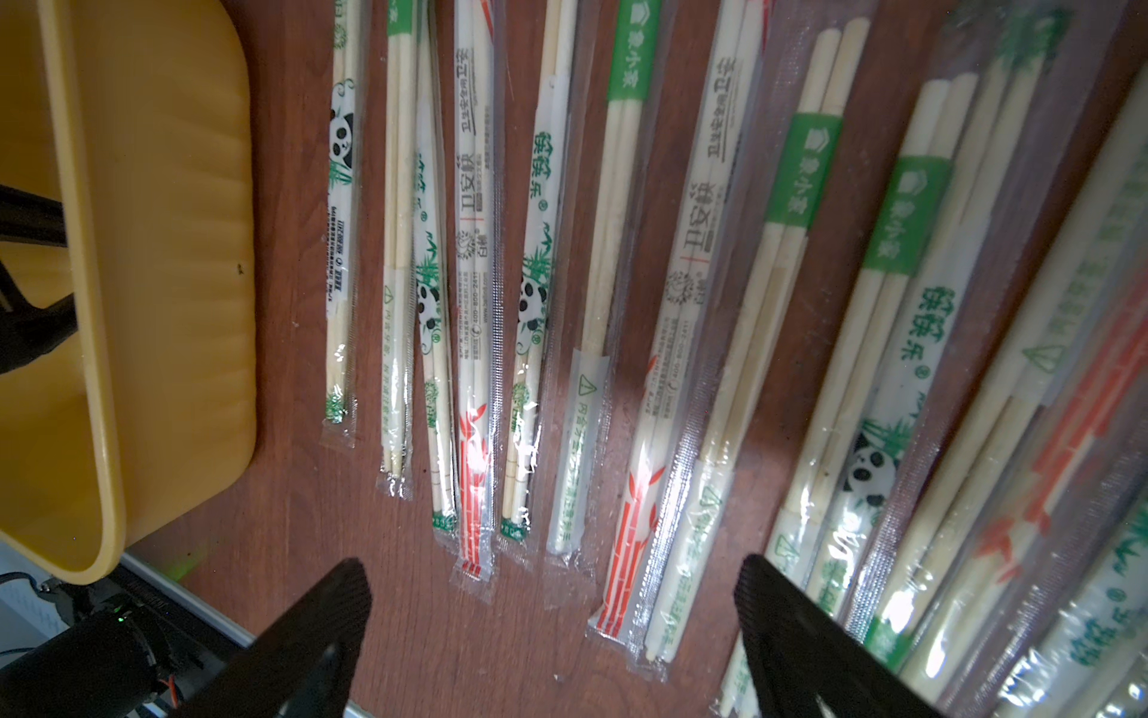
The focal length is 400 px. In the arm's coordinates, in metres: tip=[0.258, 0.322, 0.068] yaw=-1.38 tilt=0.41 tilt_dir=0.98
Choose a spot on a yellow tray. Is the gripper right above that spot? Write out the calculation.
Yellow tray: at (125, 115)
Spot straight below the gripper: (606, 476)
Offset right in the image: about -0.152 m
Offset up in the image: about 0.114 m
Image right, in the arm's axes = (cos(yaw), sin(yaw)) = (cos(-1.38), sin(-1.38)) = (0.190, -0.982)
Image up, in the arm's axes = (-sin(yaw), cos(yaw)) = (0.982, 0.190)
Move = offset right * image right + offset up * image up = -0.152 * (0.190, -0.982) + 0.114 * (0.982, 0.190) = (0.083, 0.171) m
New position = tip + move = (0.258, 0.322) + (0.083, 0.171) = (0.341, 0.493) m
Length of the move = sqrt(0.083^2 + 0.171^2) = 0.190 m
Lined up (within 0.02 m)? 0.190 >= 0.02, so no
